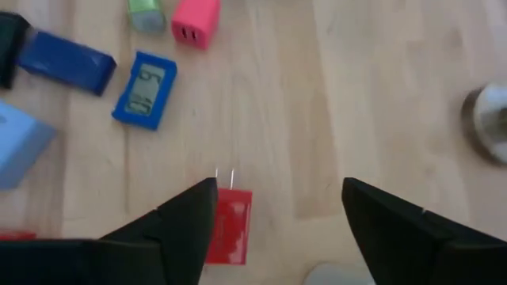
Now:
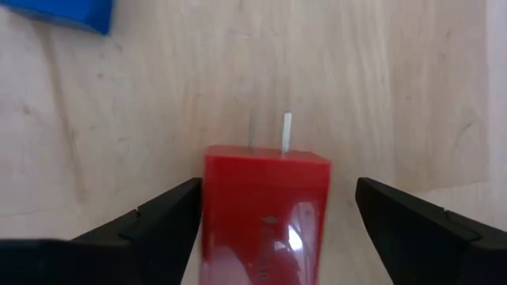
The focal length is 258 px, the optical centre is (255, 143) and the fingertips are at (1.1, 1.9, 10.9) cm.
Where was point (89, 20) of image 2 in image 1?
[151, 125]
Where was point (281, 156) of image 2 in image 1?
[230, 188]
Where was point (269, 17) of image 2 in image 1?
[231, 126]
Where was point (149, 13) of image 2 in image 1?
[176, 121]
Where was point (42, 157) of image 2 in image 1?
[110, 187]
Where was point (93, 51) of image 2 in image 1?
[147, 137]
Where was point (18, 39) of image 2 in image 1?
[113, 130]
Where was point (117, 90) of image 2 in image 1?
[155, 156]
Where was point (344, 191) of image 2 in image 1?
[266, 212]
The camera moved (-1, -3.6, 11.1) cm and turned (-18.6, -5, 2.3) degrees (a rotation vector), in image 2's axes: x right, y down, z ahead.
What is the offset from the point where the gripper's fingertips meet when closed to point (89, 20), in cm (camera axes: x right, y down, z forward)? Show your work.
In image 1: (151, 125)
Lens distortion: small
With the camera's turn undone = (151, 125) rotated by (18.6, 5, -2.3) degrees = (167, 42)
Parallax in x = 167 - 89 = 78 px
Pixels from centre = 167 - 255 = -88 px
Depth = (focal length * move right - pixels from centre * move ahead) / parallax = (258 * (-1) - (-88) * 11.1) / 78 = (-258 - (-976.8)) / 78 = 718.8 / 78 = 9.2 cm
Right of the camera = (x - centre x) * depth / focal length = (89 - 255) * 9.2 / 258 = -5.9 cm
Down from the camera = (y - centre y) * depth / focal length = (20 - 143) * 9.2 / 258 = -4.4 cm
Offset = (right, down, depth) - fingertips = (-5.9, -4.4, 9.2) - (1.1, 1.9, 10.9) = (-7.0, -6.3, -1.7) cm
Between the fingers? no
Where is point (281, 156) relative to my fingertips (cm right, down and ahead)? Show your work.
In image 1: (230, 188)
Lens distortion: small
With the camera's turn undone = (230, 188) rotated by (18.6, 5, -2.3) degrees = (253, 104)
Parallax in y = 104 - 156 = -52 px
Pixels from centre = 104 - 143 = -39 px
Depth = (focal length * move down - pixels from centre * move ahead) / parallax = (258 * (-3.6) - (-39) * 11.1) / (-52) = (-928.8 - (-432.9)) / (-52) = -495.9 / (-52) = 9.5 cm
Right of the camera = (x - centre x) * depth / focal length = (281 - 255) * 9.5 / 258 = 1.0 cm
Down from the camera = (y - centre y) * depth / focal length = (156 - 143) * 9.5 / 258 = 0.5 cm
Offset = (right, down, depth) - fingertips = (1.0, 0.5, 9.5) - (1.1, 1.9, 10.9) = (-0.1, -1.4, -1.4) cm
Between the fingers? maybe
